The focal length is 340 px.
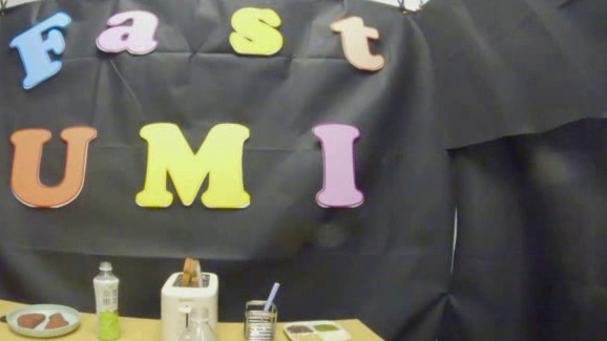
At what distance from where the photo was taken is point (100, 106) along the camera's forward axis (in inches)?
37.90

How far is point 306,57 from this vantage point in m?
1.182

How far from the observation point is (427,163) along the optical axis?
116.0cm

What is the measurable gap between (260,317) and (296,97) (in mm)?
801

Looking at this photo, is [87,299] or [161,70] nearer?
[87,299]

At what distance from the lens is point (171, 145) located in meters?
1.010

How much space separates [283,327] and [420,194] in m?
0.678

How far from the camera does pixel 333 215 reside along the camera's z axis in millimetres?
1078

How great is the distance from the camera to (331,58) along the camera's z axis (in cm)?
119.7

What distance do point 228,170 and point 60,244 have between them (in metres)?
0.604

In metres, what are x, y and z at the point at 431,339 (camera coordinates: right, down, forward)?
(0.528, 0.661, 1.043)

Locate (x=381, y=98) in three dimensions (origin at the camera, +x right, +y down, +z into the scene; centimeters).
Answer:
(29.5, -30.1, 118.0)

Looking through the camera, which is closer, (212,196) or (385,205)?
(212,196)

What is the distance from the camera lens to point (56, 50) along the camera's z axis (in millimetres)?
933

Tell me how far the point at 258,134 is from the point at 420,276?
2.550ft

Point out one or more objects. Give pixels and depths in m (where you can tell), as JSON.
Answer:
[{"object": "white toaster", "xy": [181, 304], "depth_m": 0.630}, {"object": "small tray", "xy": [317, 334], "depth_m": 0.768}, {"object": "plate", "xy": [43, 320], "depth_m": 0.588}, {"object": "mesh holder", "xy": [260, 323]}]

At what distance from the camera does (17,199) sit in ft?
2.616
